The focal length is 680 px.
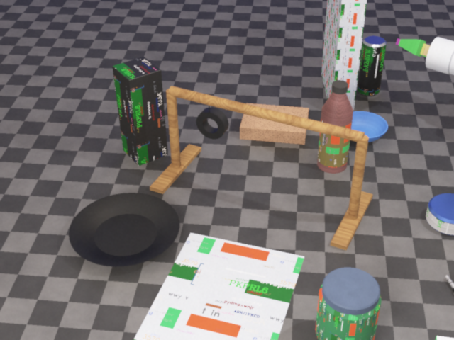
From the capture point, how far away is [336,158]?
1.339m

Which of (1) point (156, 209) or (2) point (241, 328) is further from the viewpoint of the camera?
(1) point (156, 209)

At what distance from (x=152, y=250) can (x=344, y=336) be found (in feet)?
1.226

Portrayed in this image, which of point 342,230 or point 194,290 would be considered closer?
point 194,290

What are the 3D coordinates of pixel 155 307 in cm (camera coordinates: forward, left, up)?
(108.7, 11.4, -22.0)

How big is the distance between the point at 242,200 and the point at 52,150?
0.436m

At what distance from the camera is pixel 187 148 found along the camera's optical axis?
141.8 cm

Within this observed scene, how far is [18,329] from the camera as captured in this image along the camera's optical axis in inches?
41.50

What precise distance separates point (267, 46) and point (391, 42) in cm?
33.6

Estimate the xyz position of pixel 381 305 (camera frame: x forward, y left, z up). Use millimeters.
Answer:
(1084, -248, -217)

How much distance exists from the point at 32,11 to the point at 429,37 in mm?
1145

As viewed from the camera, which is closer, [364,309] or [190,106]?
[364,309]

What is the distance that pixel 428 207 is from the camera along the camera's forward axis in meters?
1.232

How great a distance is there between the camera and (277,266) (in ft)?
3.791

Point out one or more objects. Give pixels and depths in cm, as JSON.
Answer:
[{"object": "jar", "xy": [348, 306], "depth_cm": 94.7}, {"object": "box", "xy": [273, 129], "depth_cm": 143.6}]

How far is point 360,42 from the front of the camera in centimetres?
142.4

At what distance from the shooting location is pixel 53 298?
1.105 metres

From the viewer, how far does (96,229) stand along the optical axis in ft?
4.036
